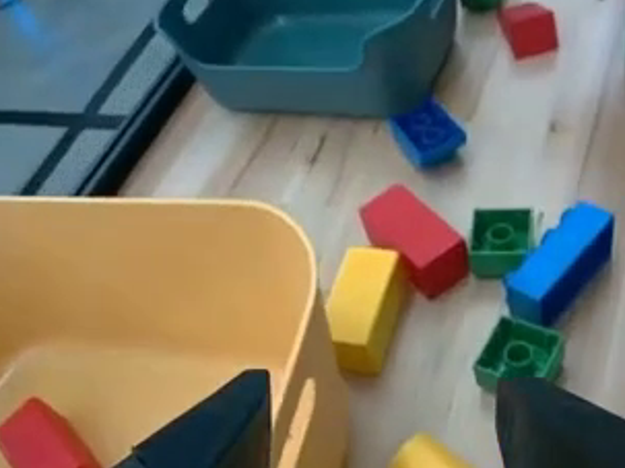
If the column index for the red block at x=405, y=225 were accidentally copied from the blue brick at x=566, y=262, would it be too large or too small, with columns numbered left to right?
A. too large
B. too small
A
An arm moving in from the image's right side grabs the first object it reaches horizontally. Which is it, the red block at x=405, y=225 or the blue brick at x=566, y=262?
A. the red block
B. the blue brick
B
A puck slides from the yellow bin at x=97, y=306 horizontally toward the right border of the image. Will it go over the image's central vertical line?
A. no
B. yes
B
